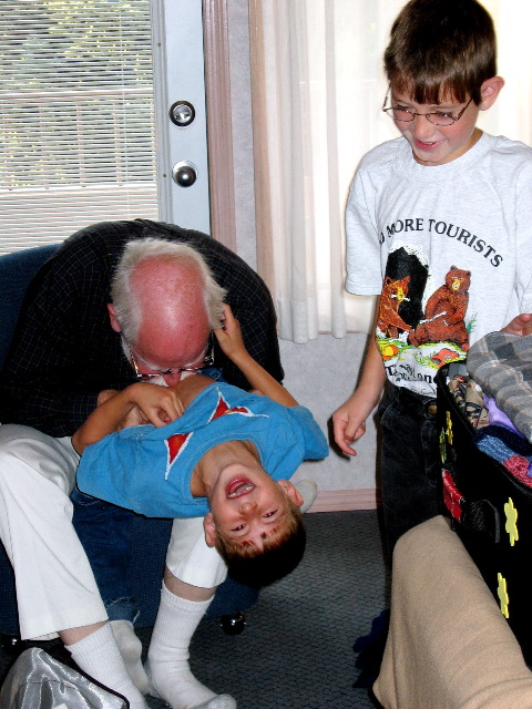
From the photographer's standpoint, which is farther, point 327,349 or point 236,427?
point 327,349

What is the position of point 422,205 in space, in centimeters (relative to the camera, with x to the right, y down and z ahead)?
(27, -25, 148)

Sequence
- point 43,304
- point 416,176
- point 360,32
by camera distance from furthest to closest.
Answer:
point 360,32
point 43,304
point 416,176

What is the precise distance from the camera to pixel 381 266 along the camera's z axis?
1620mm

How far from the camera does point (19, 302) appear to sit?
212 cm

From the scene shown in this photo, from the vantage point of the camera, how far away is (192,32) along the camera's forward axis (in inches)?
105

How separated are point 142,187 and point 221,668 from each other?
1.52 m

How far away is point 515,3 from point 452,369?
1.62 m

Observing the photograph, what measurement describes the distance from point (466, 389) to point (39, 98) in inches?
77.7

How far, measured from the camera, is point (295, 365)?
9.32 feet

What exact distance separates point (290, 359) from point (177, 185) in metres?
0.66

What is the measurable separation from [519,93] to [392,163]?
1.17 meters

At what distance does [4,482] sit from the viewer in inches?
64.6

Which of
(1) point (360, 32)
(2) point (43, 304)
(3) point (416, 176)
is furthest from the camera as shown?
(1) point (360, 32)

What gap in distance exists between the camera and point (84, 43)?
2.68 meters

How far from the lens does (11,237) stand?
9.16ft

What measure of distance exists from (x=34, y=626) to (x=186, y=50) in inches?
70.6

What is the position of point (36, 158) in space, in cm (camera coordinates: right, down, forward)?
(-72, -62, 275)

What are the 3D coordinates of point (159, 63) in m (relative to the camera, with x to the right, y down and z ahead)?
(-0.33, -0.90, 2.69)

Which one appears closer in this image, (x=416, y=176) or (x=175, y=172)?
(x=416, y=176)

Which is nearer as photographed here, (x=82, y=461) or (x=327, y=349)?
(x=82, y=461)

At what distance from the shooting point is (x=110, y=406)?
1743 mm

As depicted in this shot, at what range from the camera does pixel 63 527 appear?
1.66 meters
